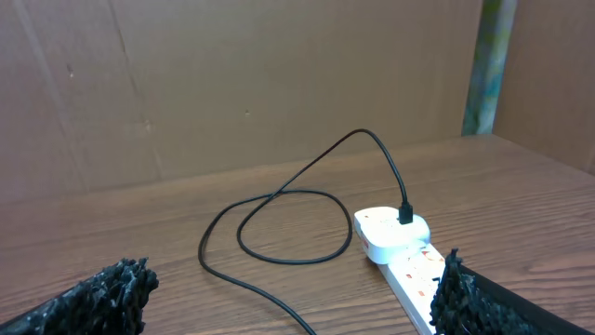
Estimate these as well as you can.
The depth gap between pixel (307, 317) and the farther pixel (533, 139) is 11.4 in.
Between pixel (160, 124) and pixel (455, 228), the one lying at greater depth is pixel (160, 124).
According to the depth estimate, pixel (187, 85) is 22.1 in from the camera.
